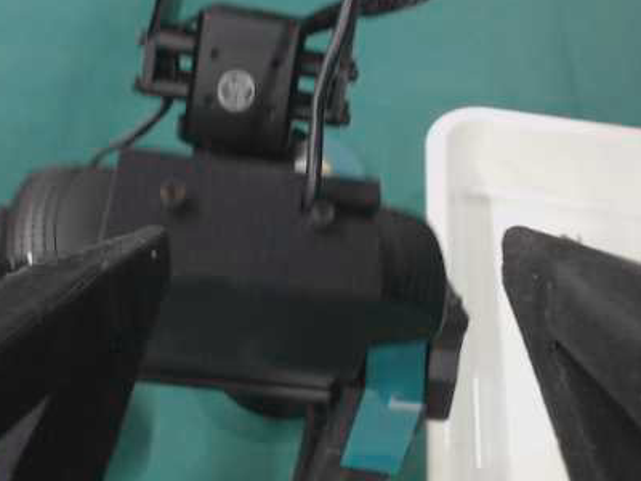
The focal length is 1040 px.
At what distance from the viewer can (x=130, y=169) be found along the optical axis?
0.217 m

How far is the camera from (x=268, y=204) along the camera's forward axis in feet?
0.717

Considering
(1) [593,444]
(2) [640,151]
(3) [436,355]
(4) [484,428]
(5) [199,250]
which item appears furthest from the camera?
(2) [640,151]

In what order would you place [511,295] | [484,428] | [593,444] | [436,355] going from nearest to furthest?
[593,444] → [511,295] → [436,355] → [484,428]

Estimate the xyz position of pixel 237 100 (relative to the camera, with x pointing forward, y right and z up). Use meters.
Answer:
(0.268, -0.021, 0.036)

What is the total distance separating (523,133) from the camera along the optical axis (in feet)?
1.675

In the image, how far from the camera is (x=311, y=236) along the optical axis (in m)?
0.216

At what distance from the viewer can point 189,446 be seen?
414 millimetres

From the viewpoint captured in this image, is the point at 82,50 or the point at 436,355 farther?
the point at 82,50

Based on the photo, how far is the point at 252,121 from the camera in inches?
10.60

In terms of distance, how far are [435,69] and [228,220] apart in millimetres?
403

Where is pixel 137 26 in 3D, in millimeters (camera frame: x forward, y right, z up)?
(590, -104, 121)

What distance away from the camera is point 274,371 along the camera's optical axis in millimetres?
236

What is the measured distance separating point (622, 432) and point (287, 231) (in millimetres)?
104

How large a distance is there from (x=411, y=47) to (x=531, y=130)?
126 mm

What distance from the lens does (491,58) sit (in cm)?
61.2

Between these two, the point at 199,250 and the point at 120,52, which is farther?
the point at 120,52

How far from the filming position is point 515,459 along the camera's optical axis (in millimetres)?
431

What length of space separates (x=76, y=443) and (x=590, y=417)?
0.204ft

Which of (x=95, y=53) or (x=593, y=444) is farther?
(x=95, y=53)

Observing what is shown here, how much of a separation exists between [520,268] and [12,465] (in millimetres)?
72

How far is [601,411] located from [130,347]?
0.062 metres

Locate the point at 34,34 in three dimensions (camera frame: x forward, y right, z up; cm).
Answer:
(57.6, -15.7, 11.3)
